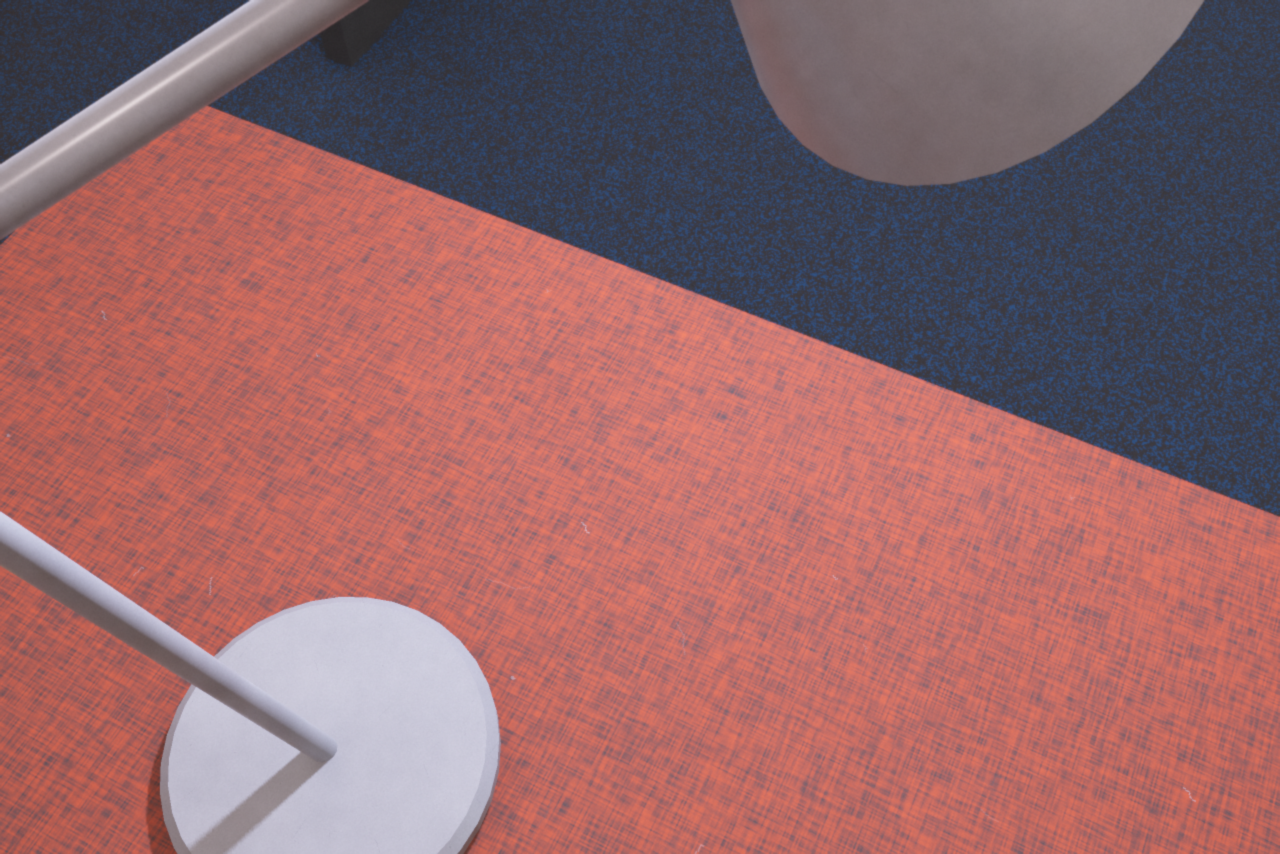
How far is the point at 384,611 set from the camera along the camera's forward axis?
58.5 centimetres

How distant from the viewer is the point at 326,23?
255mm

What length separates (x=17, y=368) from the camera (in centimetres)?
68.0

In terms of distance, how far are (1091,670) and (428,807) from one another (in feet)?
1.008

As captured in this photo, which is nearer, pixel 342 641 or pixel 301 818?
pixel 301 818

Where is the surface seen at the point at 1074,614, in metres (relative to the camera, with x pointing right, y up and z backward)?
(0.207, -0.089, -0.604)

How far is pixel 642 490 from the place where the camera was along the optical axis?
64.0 centimetres

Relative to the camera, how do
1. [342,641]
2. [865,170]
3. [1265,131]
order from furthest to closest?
[1265,131] > [342,641] > [865,170]

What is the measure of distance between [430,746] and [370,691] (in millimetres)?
38

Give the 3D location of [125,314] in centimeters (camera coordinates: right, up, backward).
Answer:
(-28.4, 6.2, -69.9)

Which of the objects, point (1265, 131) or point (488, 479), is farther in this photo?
point (1265, 131)

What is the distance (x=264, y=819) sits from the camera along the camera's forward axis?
53.3cm

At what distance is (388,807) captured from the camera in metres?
0.536

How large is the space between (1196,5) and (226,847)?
1.541 feet

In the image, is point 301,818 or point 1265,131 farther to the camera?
point 1265,131

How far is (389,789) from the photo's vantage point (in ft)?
1.773

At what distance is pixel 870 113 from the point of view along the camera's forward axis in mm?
300

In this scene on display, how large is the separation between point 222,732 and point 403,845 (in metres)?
0.097

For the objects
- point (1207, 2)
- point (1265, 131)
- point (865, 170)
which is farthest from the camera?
point (1207, 2)

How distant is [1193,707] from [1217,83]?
1.552 m

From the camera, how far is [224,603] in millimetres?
606

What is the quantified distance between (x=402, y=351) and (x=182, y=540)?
150 mm

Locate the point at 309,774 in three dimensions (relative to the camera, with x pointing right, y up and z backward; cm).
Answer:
(-14.2, -14.9, -54.4)
